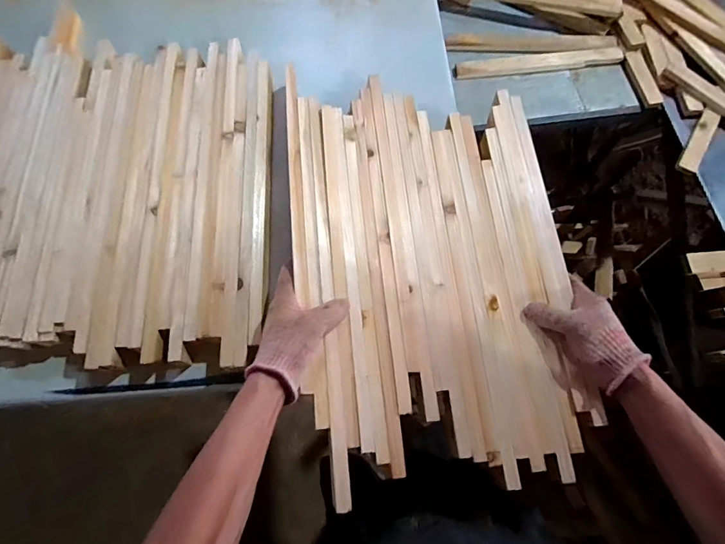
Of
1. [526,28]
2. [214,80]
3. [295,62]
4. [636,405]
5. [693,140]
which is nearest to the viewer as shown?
[636,405]

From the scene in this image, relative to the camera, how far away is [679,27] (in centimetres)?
100.1

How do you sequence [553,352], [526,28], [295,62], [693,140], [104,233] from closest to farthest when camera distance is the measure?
[553,352]
[104,233]
[295,62]
[693,140]
[526,28]

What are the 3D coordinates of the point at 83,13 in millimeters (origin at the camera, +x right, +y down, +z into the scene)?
(-496, -460, 712)

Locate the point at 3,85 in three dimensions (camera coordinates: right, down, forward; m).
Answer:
(-0.576, -0.300, 0.643)

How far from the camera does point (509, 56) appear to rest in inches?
39.44

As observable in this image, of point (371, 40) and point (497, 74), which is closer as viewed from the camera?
point (371, 40)

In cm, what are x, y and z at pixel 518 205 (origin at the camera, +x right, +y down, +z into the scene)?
(22.1, -9.5, 56.7)

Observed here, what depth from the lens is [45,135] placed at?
2.004 ft

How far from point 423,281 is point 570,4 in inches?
38.28

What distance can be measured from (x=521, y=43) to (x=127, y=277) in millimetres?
1074

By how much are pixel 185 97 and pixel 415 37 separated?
417mm

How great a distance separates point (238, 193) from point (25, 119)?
367 mm

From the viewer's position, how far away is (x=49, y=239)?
22.15 inches

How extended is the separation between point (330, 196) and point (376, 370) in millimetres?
248

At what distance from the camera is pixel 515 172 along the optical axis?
0.58 meters

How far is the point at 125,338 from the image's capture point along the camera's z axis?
514mm

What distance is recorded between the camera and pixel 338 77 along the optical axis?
0.71 metres

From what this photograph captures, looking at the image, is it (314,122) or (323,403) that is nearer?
(323,403)

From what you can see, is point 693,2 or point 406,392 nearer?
point 406,392

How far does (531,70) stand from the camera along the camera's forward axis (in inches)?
39.67

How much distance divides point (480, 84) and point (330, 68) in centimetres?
47.3

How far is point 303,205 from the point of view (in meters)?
0.56
